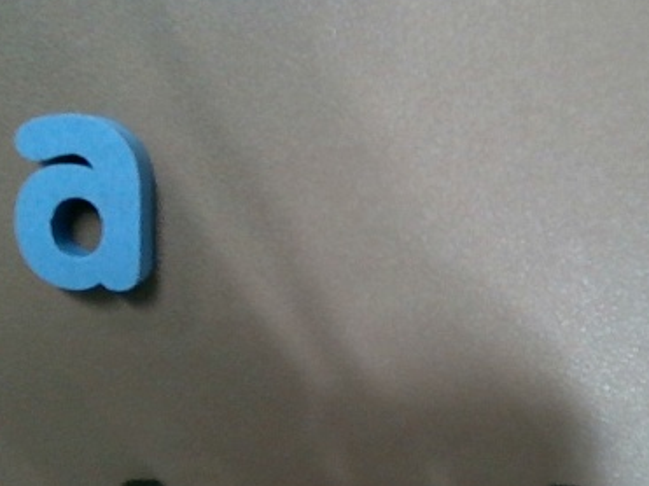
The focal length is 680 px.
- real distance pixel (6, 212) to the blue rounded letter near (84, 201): 1.7 centimetres
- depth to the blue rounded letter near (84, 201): 13.7 centimetres
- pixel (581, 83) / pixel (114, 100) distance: 9.1 centimetres
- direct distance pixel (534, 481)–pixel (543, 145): 7.1 centimetres
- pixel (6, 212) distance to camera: 14.1 centimetres
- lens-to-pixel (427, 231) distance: 13.5 centimetres
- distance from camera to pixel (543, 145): 13.2 centimetres
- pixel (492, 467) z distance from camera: 14.0 centimetres
